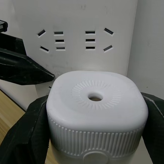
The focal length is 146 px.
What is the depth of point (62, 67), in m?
0.127
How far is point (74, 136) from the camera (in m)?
0.067
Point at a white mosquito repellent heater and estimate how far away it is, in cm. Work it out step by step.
Position in the image: (95, 105)
Endpoints: (48, 119), (147, 119)
Span in the image = 147 - 48 = 99 px
True span ≈ 4.9 cm
Distance from the camera = focal length * true span / span in the image = 146 * 4.9 / 99 = 7.2 cm
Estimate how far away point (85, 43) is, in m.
0.111
